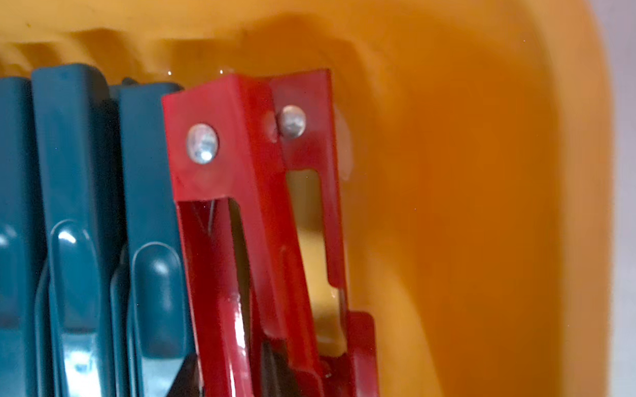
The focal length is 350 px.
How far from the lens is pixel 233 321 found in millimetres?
102

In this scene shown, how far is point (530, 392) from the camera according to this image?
0.08 m

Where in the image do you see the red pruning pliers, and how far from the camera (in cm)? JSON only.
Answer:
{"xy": [224, 208], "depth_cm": 9.7}

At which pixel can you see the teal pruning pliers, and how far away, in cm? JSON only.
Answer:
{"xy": [152, 199], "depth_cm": 10.2}

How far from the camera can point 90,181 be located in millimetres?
98

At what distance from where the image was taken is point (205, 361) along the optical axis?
3.88 inches

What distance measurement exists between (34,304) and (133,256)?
4.2 cm

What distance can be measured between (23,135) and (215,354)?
9.3cm

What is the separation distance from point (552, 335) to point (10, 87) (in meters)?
0.15

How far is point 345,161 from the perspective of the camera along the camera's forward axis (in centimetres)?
13.2

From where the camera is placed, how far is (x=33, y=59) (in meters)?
0.11

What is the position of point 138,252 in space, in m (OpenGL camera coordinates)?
(-0.058, -0.016, -0.103)

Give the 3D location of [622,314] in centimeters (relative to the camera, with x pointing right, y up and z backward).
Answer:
(9.9, -3.6, -14.6)

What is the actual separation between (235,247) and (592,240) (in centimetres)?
7.5

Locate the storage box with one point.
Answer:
(454, 133)

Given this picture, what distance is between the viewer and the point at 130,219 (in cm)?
10.2

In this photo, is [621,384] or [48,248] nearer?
[48,248]

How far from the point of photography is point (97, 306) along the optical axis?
0.336 feet

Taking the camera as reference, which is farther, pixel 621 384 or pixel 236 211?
pixel 621 384
